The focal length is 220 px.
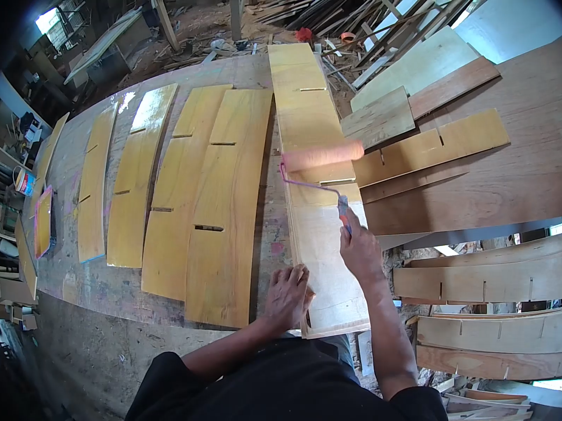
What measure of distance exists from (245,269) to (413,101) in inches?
51.30

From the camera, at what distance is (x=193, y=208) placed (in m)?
0.645

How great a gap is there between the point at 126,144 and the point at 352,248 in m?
0.978

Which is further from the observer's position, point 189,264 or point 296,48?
point 296,48

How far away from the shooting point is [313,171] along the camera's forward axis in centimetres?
61.0

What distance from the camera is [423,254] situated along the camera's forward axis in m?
1.306

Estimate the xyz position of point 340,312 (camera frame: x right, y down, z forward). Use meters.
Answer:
(0.151, 0.265, 0.500)

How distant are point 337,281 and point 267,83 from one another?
0.816m

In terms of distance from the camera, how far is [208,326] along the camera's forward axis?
0.567 meters

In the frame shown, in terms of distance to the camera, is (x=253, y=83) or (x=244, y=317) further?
(x=253, y=83)

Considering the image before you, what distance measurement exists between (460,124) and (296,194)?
968 millimetres

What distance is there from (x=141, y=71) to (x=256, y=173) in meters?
2.995

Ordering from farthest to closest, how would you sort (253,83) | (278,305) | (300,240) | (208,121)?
(253,83) > (208,121) > (300,240) > (278,305)

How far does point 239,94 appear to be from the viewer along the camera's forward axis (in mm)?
770

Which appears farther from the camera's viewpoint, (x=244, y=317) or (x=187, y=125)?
(x=187, y=125)

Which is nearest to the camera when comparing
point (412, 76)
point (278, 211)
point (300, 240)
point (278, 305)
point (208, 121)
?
point (278, 305)

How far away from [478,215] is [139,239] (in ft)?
4.747

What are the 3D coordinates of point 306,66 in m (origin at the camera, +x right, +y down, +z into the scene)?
(0.092, -0.599, 0.748)

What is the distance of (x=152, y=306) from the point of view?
58.2 centimetres

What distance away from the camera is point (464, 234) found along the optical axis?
1.071 metres

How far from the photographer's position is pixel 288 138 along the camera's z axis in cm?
65.1

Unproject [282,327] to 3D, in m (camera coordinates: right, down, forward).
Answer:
(0.000, 0.251, 0.415)

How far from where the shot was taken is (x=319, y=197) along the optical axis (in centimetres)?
59.5
